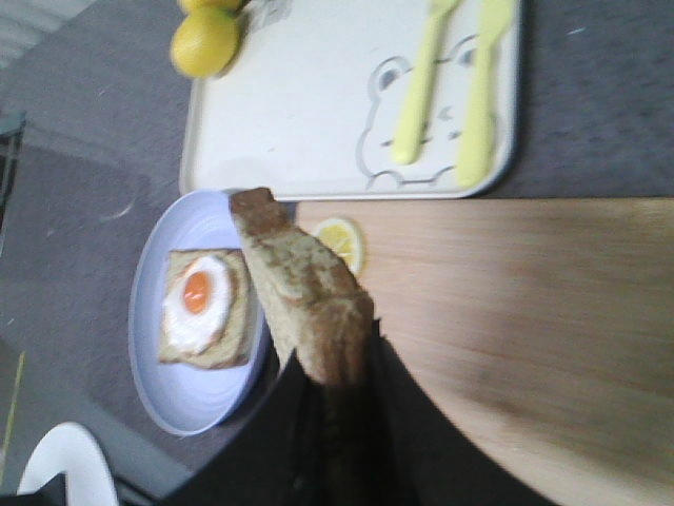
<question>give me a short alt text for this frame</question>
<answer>Wrist camera view of a tabletop play-food scene with a brown bread-like item up close, an egg on toast on a plate, and a tray with an animal drawing.</answer>
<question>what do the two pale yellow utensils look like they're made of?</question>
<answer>plastic, by the look of it</answer>
<question>depth of the bread located at (299, 294)
In cm, please.</question>
<answer>10.7 centimeters</answer>
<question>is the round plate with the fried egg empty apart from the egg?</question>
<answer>no, there's toast under it</answer>
